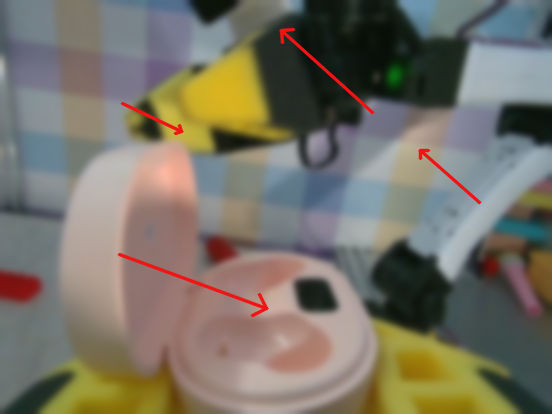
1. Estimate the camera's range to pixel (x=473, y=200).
Depth: 16 in.
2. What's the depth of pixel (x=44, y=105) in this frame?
Depth: 28 in.
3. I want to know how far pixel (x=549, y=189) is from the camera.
Roughly 27 in from the viewpoint.
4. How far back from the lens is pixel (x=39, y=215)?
The camera is 31 in from pixel (x=39, y=215).
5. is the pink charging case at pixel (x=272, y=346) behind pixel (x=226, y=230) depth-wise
no
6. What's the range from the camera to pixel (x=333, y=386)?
Estimated at 2 in.
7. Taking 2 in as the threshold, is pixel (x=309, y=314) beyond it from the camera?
yes
